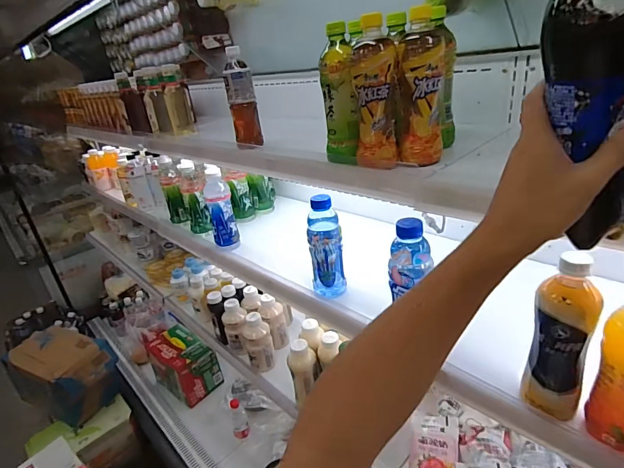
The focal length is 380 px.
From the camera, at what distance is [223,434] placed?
129.4 cm

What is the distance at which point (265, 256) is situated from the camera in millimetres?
1199

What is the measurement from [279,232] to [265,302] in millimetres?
283

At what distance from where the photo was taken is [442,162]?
59.2 cm

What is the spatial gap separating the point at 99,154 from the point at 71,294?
0.801m

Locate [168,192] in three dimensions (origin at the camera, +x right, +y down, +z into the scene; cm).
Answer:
(-45.0, -13.0, 117.1)

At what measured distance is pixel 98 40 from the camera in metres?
1.879

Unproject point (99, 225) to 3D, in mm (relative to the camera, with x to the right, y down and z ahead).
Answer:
(-1063, -43, 1867)

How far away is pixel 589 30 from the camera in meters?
0.260

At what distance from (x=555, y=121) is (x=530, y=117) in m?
0.018

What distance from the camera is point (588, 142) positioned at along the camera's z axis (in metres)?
0.286

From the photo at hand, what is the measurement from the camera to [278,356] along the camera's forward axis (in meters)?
1.005

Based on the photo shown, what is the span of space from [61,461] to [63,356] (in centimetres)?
42.2

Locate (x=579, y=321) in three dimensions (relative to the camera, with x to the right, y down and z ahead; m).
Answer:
(0.288, 0.094, 0.419)

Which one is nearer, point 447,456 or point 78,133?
point 447,456

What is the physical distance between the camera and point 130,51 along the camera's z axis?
1646 millimetres

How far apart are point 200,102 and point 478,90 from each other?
103.2cm

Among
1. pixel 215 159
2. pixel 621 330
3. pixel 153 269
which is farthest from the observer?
pixel 153 269

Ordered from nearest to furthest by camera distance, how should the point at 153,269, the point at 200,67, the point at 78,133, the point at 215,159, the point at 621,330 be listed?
the point at 621,330 < the point at 215,159 < the point at 153,269 < the point at 200,67 < the point at 78,133

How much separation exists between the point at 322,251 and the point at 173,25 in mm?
1038

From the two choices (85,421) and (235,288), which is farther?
(85,421)

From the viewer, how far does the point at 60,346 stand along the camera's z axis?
1435 millimetres

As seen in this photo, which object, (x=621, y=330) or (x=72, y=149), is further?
(x=72, y=149)
